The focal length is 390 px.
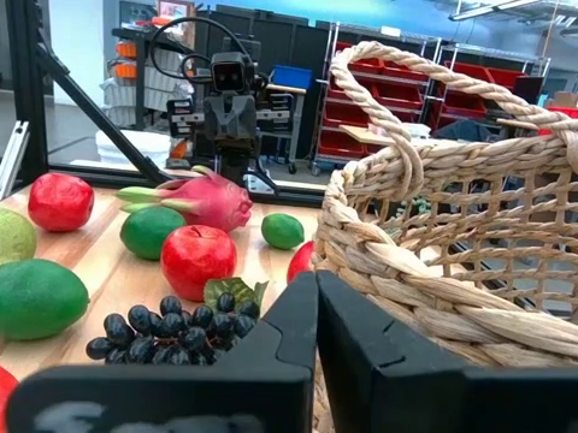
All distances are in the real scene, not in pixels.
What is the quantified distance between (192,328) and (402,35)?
463.0 centimetres

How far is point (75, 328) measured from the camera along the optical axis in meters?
0.341

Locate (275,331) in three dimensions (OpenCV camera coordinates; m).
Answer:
(-0.003, 0.020, 0.069)

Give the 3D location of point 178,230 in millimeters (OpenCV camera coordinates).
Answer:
(-116, 15, 406)

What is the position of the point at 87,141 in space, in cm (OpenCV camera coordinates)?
(-219.0, -81.6, 413.0)

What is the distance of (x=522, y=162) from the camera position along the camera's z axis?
25.9cm

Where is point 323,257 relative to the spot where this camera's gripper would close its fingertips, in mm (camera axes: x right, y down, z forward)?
(8, -2, 53)

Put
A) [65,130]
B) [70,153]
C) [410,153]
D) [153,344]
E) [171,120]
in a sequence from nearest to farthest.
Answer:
[410,153], [153,344], [171,120], [70,153], [65,130]

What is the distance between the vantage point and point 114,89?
237.4cm

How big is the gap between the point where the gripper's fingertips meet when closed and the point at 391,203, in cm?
17.3

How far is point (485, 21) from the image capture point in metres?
4.672

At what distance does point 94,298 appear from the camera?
0.387 m

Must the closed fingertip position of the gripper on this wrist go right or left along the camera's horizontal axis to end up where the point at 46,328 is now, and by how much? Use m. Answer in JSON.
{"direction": "left", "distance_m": 0.203}

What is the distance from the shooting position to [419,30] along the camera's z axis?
4.605 metres

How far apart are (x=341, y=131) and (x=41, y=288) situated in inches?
166.83

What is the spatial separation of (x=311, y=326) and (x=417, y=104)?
4480 millimetres

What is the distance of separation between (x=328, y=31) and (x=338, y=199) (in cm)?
445.3

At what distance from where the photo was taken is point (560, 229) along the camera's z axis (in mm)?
275

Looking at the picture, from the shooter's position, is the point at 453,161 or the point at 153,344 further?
the point at 153,344

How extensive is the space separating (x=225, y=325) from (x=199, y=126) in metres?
0.344

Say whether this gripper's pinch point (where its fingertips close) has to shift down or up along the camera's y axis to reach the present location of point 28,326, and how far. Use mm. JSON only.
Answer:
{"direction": "down", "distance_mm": 68}

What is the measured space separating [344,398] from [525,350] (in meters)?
0.054

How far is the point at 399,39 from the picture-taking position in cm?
417.3

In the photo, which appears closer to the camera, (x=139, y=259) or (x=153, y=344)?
(x=153, y=344)

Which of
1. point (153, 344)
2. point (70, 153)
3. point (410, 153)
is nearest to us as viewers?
point (410, 153)

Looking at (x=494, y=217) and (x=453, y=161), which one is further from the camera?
(x=494, y=217)

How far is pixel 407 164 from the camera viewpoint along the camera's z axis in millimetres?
239
